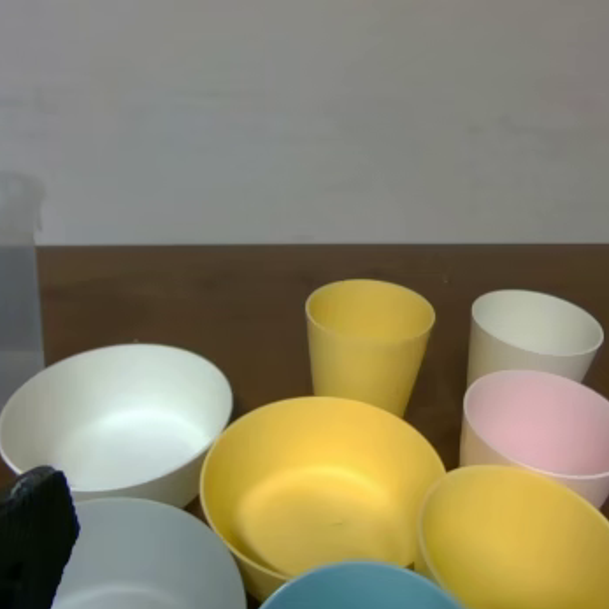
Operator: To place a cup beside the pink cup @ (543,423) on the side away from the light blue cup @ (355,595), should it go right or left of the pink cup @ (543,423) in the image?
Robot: right
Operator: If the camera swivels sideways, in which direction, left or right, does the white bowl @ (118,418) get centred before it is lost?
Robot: left
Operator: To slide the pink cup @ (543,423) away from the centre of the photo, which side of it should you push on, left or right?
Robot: left
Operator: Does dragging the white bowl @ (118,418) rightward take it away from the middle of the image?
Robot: no
